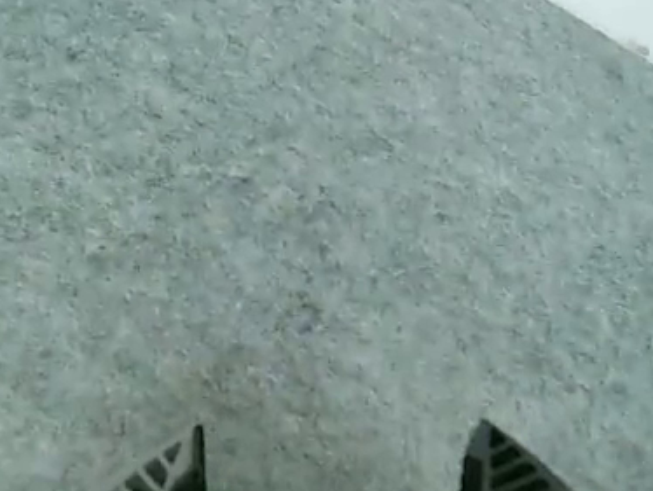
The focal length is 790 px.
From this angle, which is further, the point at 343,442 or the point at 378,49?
the point at 378,49

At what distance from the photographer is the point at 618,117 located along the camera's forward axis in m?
0.412

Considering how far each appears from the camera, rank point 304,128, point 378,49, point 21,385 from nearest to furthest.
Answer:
point 21,385 < point 304,128 < point 378,49

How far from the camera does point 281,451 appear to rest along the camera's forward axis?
20.8 cm

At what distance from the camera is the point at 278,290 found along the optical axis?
0.786 ft

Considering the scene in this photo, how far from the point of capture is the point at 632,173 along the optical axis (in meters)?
0.386

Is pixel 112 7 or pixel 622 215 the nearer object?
pixel 112 7

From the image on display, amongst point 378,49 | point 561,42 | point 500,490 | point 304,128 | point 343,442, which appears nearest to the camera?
point 500,490

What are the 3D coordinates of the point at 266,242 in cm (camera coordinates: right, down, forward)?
(-1.9, -0.1, 24.8)

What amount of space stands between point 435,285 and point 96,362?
12.6 centimetres

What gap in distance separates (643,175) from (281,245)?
0.715 ft

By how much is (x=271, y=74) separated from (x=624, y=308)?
0.547ft

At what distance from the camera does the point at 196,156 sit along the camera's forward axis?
25.5 cm

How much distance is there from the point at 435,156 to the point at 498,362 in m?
0.091

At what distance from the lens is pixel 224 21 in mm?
301

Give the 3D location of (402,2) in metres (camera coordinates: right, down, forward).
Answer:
(0.034, -0.110, 0.373)

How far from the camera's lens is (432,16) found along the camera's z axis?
0.379 m

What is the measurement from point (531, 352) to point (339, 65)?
134mm

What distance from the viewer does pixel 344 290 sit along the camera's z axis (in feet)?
0.830

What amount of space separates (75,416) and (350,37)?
0.209 metres

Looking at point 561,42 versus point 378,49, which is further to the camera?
point 561,42

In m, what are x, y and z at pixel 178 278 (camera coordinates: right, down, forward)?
(-0.042, 0.009, 0.224)

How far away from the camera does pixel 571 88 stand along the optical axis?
40.6 centimetres
